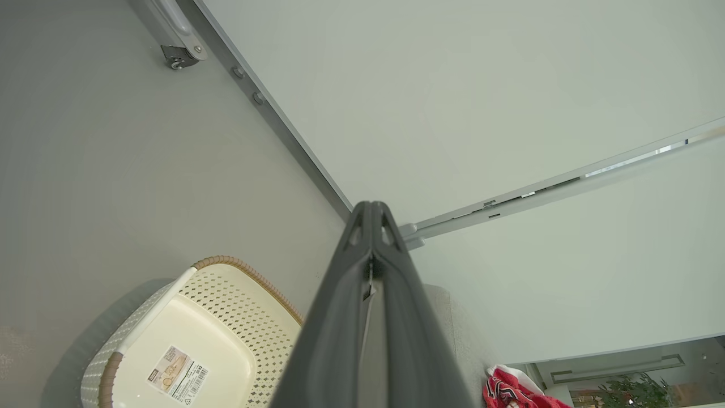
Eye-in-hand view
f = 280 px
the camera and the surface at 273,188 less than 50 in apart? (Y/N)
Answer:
Y
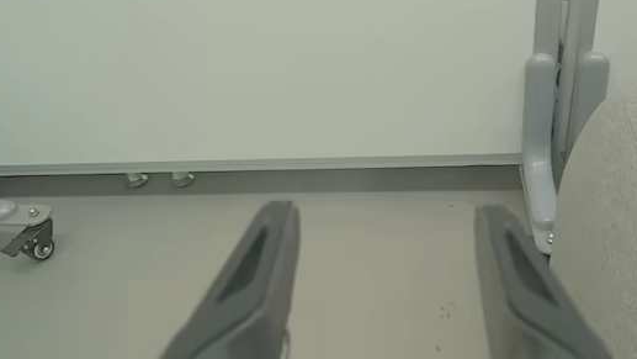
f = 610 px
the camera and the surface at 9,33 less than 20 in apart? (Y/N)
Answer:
N
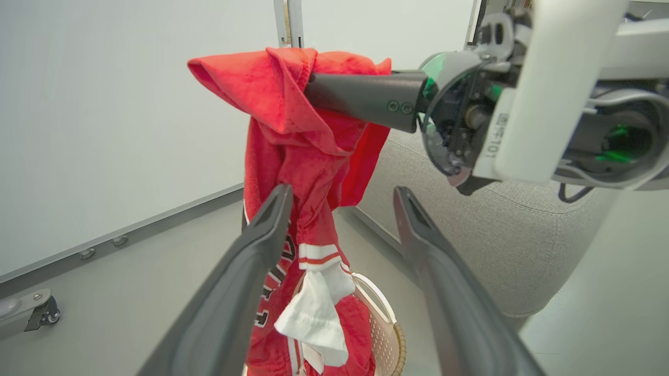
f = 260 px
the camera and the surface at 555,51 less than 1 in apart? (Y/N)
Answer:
N
